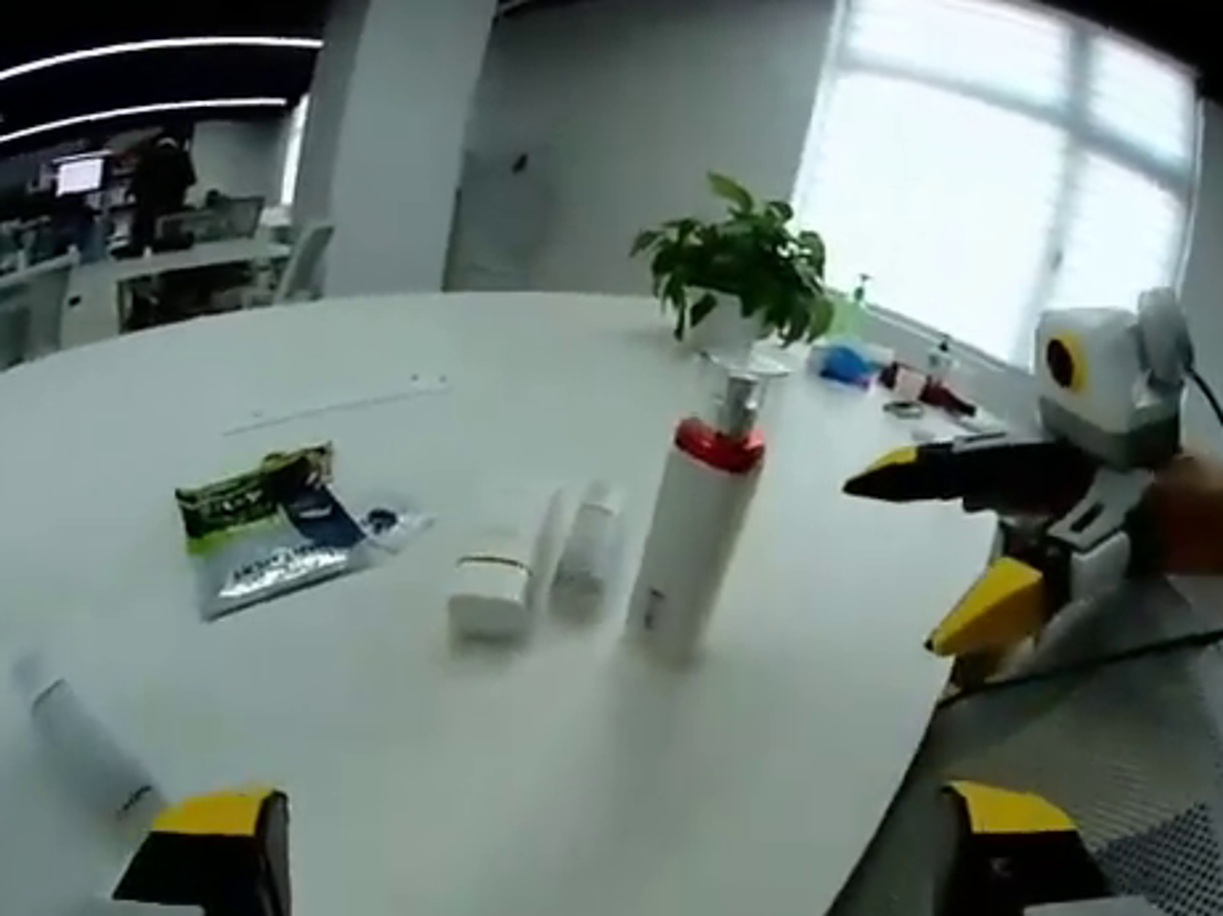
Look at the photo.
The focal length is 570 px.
To grab the pump bottle at pixel <696, 537> from the side while staying clear of the green sachet at pixel <274, 521>, approach from its right or left side, camera's view?
right

If the green sachet at pixel <274, 521> were dragged vertically to the bottom of the photo, would the bottom-left quarter contain it?
yes

To stretch a string straight from the camera to one object, which needs the shorter string, the potted plant or the pump bottle at pixel <696, 537>?
the pump bottle

If the robot collected items in top-down order as shown in the photo, which of the potted plant or the pump bottle at pixel <696, 537> would be collected later?
the pump bottle

Printing this photo line by line beginning at the top, would the pump bottle at pixel <696, 537> start printing earlier than the potted plant?
no

